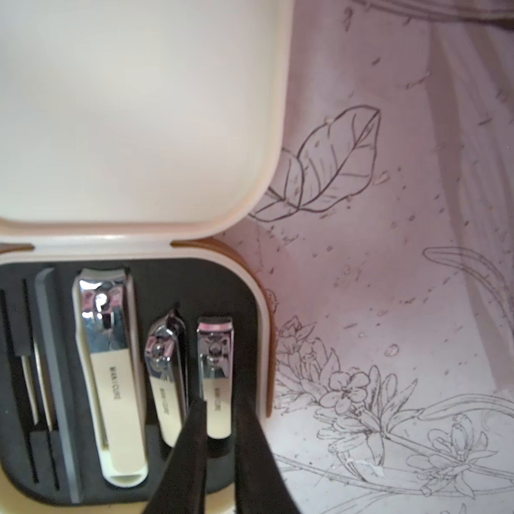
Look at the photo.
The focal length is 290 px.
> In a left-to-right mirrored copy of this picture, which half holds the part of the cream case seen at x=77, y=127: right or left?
right
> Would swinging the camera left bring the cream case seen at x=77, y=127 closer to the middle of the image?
yes
